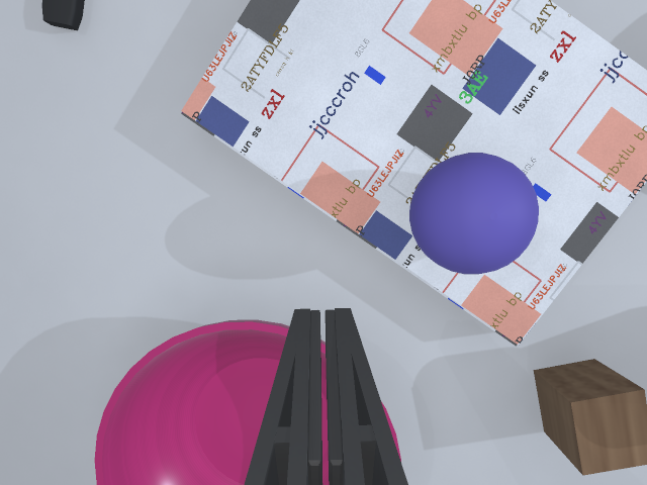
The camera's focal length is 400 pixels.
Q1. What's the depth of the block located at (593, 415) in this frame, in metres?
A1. About 0.159 m from the camera.

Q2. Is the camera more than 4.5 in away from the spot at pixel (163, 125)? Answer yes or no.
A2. yes

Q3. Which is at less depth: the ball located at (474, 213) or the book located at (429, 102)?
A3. Should be the ball.

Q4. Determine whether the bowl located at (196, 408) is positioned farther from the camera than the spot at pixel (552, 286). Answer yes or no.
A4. yes

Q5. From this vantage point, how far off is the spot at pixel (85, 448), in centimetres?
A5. Close to 20.3 cm.

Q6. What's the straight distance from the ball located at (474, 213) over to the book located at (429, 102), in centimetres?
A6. Looks like 6.1 cm.

